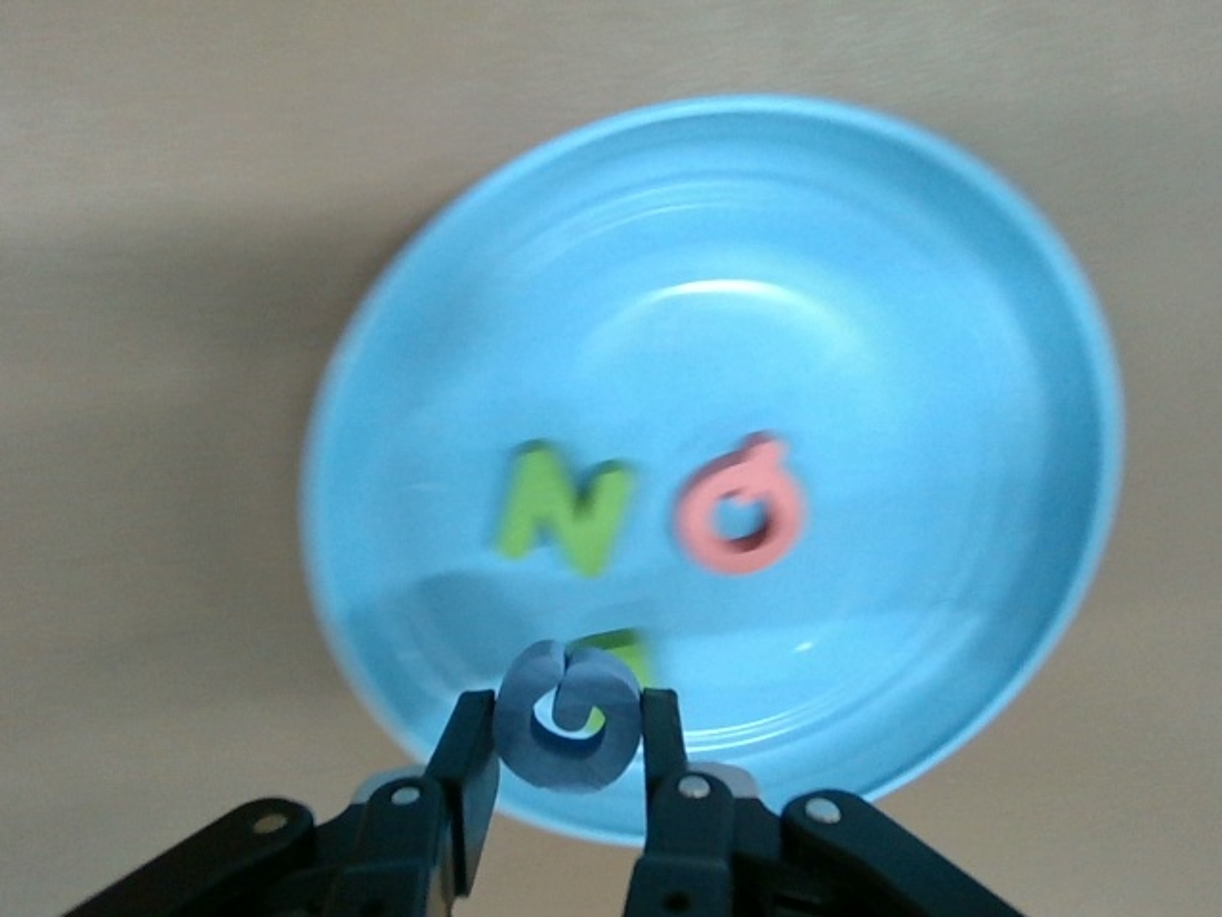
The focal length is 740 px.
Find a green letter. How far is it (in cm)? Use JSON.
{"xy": [545, 501], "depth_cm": 18.8}
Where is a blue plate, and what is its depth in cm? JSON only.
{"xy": [694, 277], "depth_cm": 17.8}
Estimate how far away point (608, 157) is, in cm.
15.5
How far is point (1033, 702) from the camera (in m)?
0.241
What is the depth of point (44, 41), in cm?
15.4
